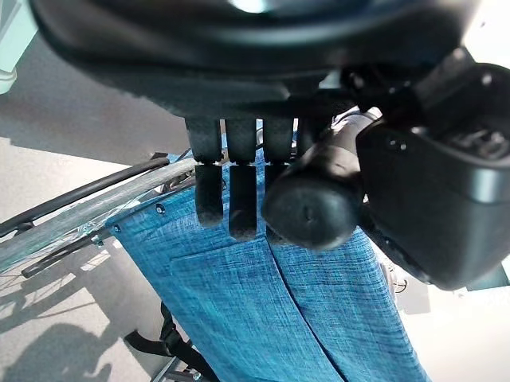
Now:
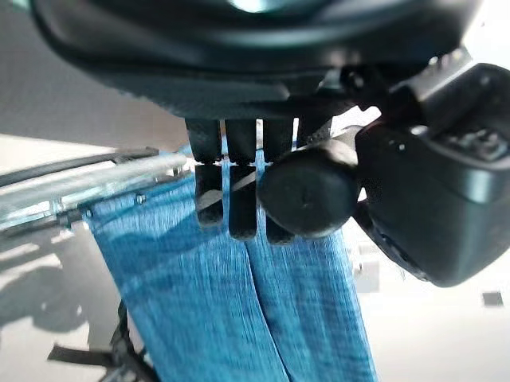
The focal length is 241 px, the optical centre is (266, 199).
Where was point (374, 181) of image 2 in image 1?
on the gripper
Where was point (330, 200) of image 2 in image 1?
on the gripper
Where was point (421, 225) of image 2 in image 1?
on the gripper
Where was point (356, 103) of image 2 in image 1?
on the gripper
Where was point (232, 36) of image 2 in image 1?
on the gripper
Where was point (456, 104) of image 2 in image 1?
on the gripper
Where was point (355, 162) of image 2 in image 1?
on the gripper
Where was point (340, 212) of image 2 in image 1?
on the gripper
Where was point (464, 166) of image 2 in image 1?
on the gripper
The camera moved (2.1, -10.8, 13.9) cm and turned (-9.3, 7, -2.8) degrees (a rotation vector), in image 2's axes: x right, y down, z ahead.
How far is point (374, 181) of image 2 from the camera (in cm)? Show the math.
In image 1: it moves with the camera, so can't triangulate
Estimated depth: about 6.9 cm
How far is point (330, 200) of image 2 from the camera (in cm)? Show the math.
In image 1: it moves with the camera, so can't triangulate
Estimated depth: about 7.7 cm
